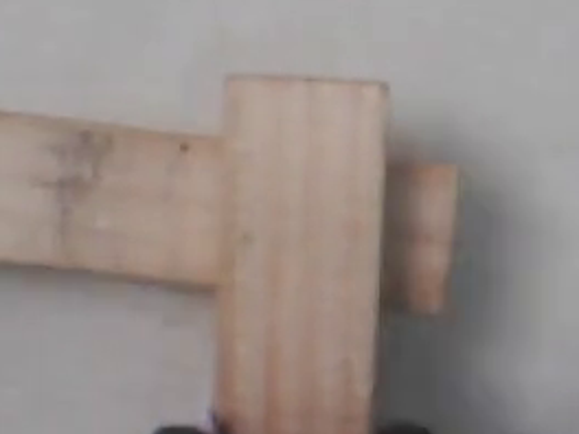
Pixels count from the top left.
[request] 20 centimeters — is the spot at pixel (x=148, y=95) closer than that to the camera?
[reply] Yes
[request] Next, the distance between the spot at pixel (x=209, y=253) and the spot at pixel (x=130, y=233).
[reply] 0.8 centimeters
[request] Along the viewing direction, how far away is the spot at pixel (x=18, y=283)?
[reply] 13.5 centimeters
